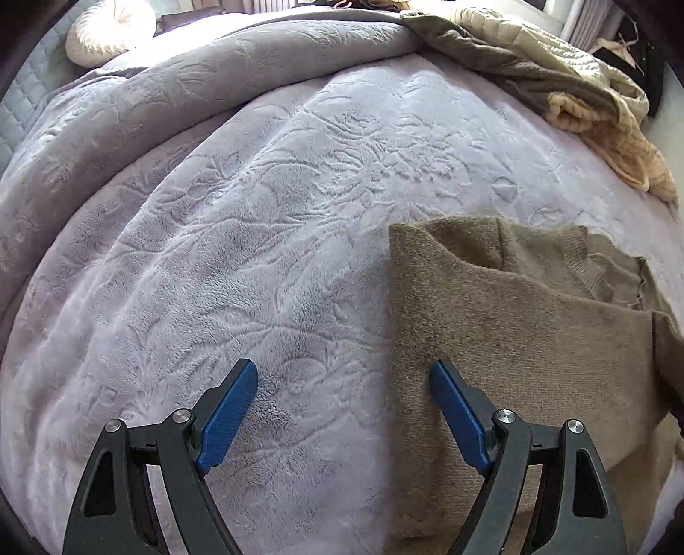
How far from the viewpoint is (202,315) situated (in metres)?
0.136

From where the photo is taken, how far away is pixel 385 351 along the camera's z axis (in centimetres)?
13.6

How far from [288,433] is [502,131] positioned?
346mm

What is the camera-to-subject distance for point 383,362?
0.438 feet

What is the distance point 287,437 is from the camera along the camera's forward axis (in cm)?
11.7

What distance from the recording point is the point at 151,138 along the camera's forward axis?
6.64 inches

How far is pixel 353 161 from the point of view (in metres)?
0.183

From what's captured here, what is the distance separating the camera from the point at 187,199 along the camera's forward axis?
0.165 metres

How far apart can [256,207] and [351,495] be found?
7.19 inches

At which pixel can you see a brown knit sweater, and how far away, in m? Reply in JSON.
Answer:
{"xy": [534, 341], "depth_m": 0.128}

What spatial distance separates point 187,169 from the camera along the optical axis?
6.89 inches

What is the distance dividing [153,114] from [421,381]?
30.5 centimetres

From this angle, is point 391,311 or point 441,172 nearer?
point 391,311

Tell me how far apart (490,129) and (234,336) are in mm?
310

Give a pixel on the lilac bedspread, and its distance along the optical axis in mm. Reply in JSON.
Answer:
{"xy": [256, 238], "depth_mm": 156}

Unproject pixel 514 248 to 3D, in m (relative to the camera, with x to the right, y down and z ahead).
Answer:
(0.121, -0.029, 0.156)

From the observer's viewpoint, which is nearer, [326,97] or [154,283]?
[154,283]

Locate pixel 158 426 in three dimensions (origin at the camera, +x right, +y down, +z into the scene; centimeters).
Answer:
(-6.1, 4.5, 6.2)

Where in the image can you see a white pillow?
(107,30)

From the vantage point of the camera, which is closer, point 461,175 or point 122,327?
point 122,327
